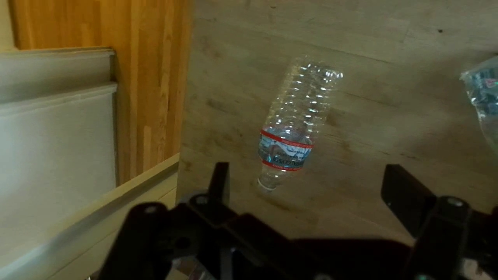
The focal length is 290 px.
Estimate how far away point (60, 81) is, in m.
1.52
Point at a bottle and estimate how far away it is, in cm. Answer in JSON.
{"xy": [300, 107], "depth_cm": 34.5}
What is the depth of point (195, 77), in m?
0.44
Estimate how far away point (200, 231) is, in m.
0.11
